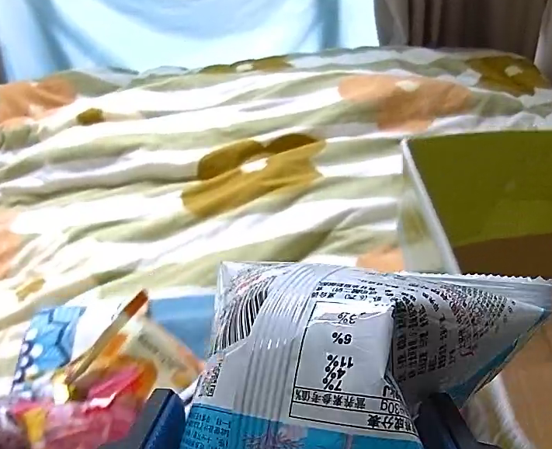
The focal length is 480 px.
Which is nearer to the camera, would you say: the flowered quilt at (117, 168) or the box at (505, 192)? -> The box
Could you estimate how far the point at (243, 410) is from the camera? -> 8.9 cm
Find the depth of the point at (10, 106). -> 107.2 cm
